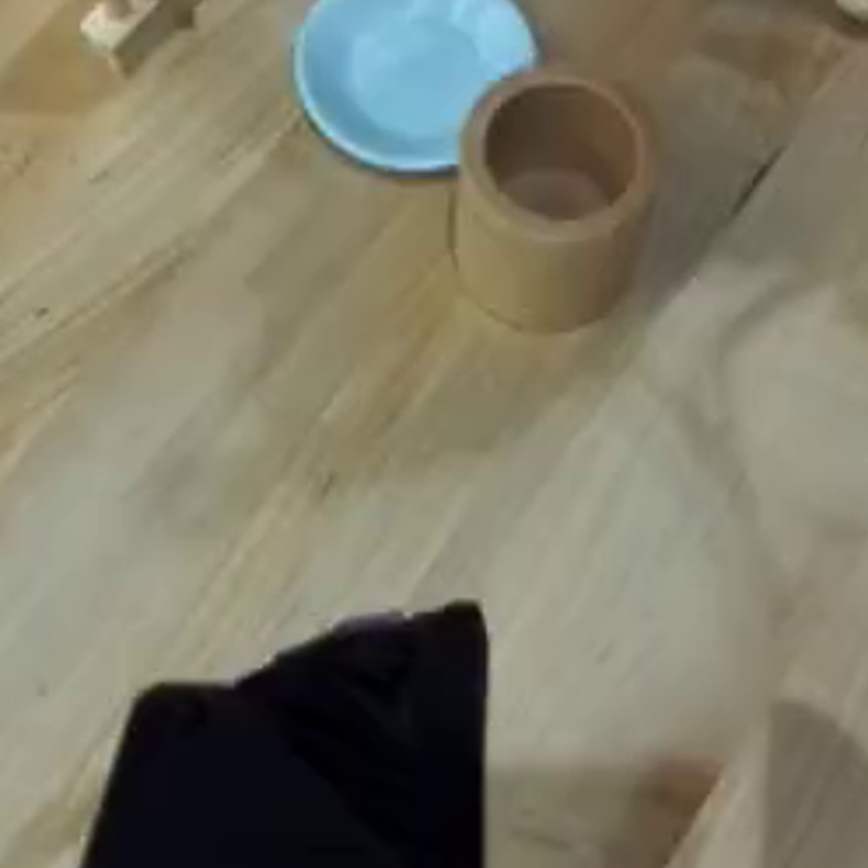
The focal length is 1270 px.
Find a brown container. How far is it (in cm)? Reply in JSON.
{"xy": [558, 180], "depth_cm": 39.8}
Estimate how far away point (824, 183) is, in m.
0.422
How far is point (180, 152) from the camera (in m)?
0.415
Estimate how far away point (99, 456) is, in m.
0.386
